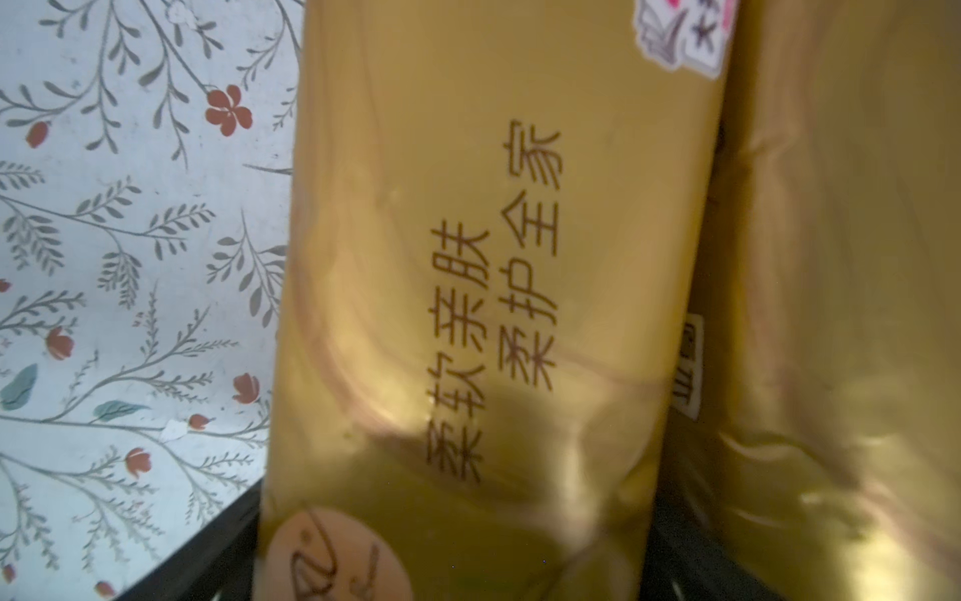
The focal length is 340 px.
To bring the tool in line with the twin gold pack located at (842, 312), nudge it right.
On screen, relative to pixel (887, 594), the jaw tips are higher.
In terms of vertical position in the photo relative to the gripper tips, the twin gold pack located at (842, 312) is further up.
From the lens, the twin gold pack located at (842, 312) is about 2.3 inches away.
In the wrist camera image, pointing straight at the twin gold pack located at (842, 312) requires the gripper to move up.
